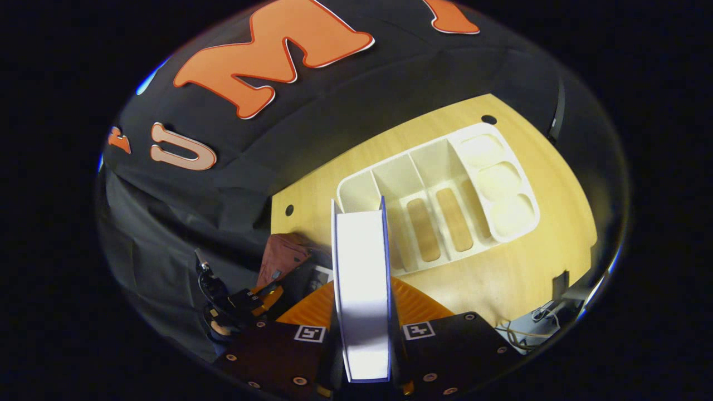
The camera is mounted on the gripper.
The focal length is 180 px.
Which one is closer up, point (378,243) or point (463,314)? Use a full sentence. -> Between point (378,243) and point (463,314), the one more in the foreground is point (463,314).
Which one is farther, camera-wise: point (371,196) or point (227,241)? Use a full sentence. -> Depth comparison of point (371,196) and point (227,241): the farther is point (227,241).
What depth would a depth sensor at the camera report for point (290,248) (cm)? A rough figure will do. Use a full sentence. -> The camera sees point (290,248) at a depth of 52 centimetres.
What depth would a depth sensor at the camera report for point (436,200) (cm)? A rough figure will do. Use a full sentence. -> From the lens, point (436,200) is about 42 centimetres away.
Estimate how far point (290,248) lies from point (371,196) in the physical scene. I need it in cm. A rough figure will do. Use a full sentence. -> The vector from point (371,196) to point (290,248) has a length of 31 centimetres.
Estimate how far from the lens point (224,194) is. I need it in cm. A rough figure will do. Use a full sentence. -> As far as I can tell, point (224,194) is 68 centimetres from the camera.
